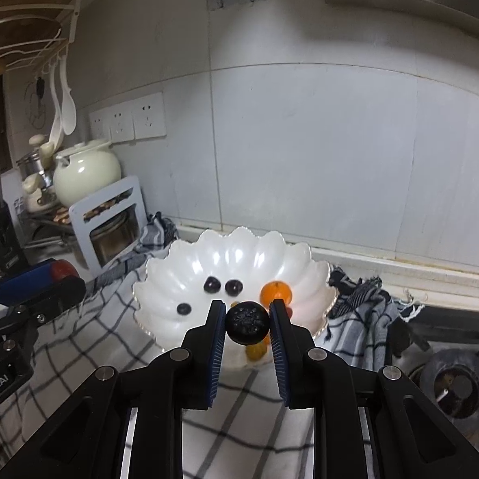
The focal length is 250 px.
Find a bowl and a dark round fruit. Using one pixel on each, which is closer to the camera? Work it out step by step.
Bowl: pixel (246, 257), depth ~ 44.7 cm
Dark round fruit: pixel (246, 319), depth ~ 11.1 cm
Comparison: 11.1 < 44.7
Closer: dark round fruit
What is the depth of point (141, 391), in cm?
6.1
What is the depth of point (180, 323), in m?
0.343
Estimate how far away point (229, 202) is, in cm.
47.1
